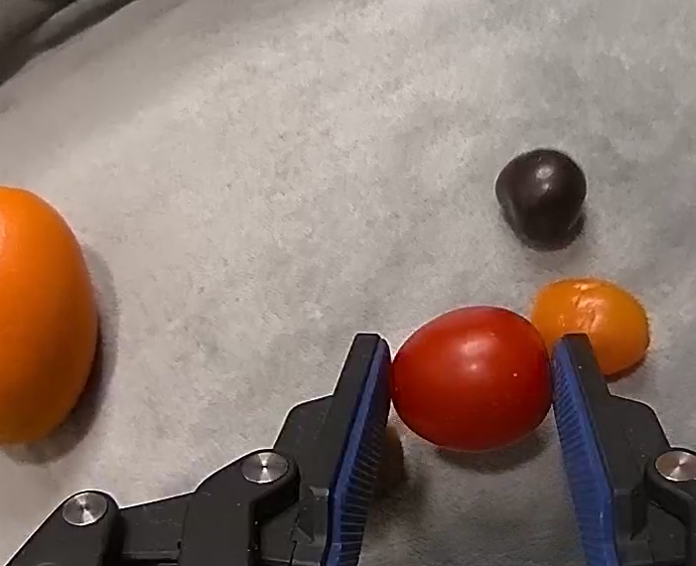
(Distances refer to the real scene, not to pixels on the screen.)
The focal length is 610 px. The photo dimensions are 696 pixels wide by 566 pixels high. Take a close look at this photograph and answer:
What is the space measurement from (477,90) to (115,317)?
5.47 inches

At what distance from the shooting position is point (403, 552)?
0.134 metres

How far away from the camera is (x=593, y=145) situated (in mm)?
167

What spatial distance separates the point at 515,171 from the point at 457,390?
6.9cm

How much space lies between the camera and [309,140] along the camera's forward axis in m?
0.197

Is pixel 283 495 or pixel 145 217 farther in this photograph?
pixel 145 217

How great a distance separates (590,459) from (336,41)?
0.594 ft

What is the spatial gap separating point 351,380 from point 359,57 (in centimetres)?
14.1

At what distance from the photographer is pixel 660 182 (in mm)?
156

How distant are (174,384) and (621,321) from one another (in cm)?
12.2

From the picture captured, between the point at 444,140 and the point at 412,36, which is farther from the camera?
the point at 412,36

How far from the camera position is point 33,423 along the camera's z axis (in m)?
0.157

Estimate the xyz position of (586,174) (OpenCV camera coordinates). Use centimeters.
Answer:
(6.8, -3.1, 16.4)

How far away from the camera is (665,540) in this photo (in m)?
0.067

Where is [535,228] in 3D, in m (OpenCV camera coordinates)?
(0.048, -0.014, 0.152)

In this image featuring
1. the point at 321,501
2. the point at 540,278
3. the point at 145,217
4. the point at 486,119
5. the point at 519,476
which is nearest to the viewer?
the point at 321,501

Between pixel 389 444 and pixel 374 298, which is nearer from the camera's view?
pixel 389 444

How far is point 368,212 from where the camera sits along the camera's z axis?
0.179 meters

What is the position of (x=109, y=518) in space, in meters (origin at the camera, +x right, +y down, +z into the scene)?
(-0.034, 0.033, 0.077)

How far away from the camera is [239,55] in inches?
8.87

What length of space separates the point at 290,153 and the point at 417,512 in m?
0.118

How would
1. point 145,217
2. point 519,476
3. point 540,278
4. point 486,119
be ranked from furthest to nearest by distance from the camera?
point 145,217 → point 486,119 → point 540,278 → point 519,476

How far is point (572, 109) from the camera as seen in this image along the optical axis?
0.174 m
